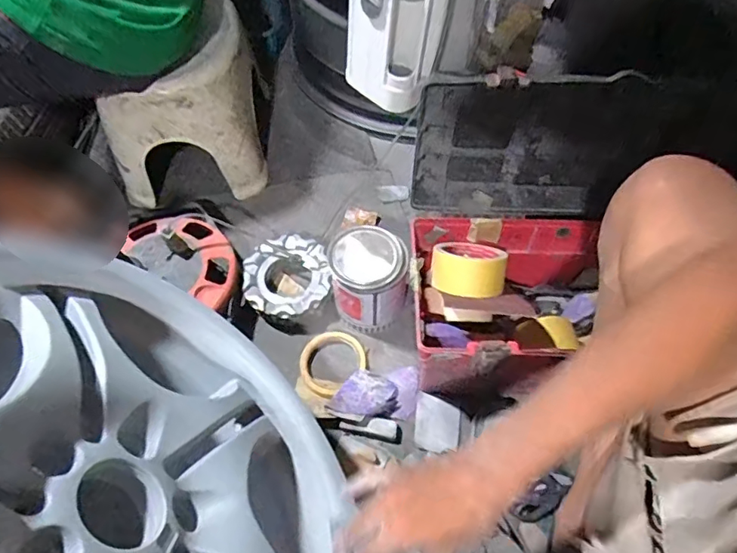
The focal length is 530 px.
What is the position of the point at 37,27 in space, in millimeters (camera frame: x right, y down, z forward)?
(-358, -269, 574)

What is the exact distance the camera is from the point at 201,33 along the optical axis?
0.713m

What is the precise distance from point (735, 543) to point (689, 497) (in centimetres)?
4.6

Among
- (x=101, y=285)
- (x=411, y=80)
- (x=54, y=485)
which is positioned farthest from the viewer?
(x=411, y=80)

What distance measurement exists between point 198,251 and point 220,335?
21.6cm

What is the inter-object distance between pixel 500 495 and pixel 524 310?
27.8 cm

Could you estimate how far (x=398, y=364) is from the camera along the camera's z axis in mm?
760

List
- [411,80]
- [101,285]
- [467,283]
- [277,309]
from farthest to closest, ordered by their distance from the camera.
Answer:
1. [277,309]
2. [467,283]
3. [411,80]
4. [101,285]

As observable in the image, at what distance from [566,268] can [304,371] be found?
39.7 centimetres

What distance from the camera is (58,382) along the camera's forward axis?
15.84 inches

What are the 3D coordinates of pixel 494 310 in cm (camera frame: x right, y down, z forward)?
(15.1, 4.1, 63.5)

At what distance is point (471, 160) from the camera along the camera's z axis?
636 mm

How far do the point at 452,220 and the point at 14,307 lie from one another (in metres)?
0.491

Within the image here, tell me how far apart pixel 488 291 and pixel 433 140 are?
0.648 ft

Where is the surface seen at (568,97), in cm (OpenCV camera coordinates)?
(20.6, -18.5, 54.7)

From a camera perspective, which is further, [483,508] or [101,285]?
[101,285]

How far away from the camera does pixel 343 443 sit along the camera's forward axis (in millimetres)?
690

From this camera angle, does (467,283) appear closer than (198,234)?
Yes

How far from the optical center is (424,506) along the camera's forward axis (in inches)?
16.70

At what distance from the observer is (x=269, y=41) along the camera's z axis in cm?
102.3

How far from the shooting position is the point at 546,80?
531mm

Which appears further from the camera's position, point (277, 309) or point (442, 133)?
point (277, 309)

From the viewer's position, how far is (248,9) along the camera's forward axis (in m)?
1.079
